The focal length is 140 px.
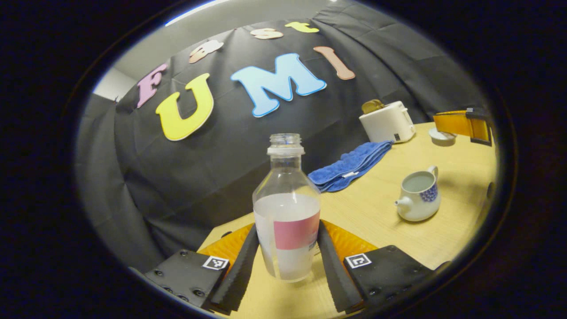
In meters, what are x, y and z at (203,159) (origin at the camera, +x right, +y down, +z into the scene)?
(-0.342, -0.010, 0.529)

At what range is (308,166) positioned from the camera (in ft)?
1.91

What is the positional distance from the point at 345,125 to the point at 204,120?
635mm

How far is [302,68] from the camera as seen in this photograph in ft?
1.82

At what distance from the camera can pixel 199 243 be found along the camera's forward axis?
0.51 metres

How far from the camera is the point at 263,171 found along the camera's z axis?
559 mm

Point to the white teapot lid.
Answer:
(440, 135)

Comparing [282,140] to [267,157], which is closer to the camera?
[282,140]

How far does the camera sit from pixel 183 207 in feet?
1.69

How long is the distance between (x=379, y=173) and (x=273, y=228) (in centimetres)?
38.1

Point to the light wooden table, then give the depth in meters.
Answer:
(376, 212), 0.218 meters

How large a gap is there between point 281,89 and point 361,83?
473mm

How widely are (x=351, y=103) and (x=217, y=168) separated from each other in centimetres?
70.9

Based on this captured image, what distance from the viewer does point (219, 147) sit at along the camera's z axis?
53.6cm

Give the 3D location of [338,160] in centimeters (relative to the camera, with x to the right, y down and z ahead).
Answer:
(24.0, -0.6, 59.7)

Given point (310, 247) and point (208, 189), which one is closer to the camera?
point (310, 247)

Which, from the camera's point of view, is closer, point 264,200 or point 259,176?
point 264,200

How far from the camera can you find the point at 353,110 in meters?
0.59

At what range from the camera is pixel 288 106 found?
1.847 feet
